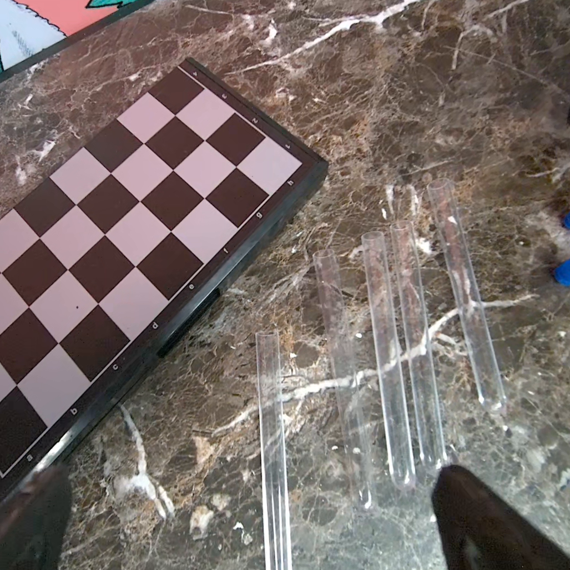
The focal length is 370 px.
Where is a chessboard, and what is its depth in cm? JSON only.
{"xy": [57, 309], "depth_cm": 23.5}
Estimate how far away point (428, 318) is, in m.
0.253
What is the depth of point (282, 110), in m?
0.314
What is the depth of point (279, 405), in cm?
23.9
